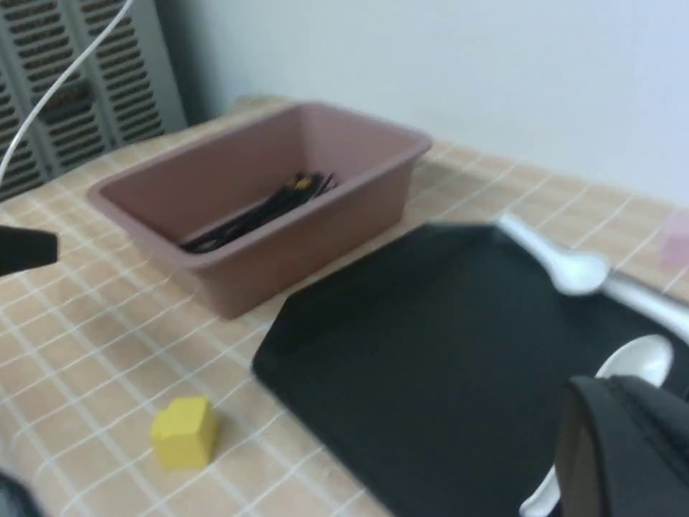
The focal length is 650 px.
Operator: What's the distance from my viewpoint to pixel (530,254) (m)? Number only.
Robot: 0.644
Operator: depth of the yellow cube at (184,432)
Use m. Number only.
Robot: 0.468
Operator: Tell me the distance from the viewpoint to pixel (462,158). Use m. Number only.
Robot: 0.874
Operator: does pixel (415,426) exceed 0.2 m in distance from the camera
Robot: Yes
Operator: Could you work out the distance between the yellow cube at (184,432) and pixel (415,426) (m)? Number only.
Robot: 0.169
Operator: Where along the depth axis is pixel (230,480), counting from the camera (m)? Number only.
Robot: 0.468
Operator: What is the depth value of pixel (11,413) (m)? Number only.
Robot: 0.556
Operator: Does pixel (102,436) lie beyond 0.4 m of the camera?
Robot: Yes
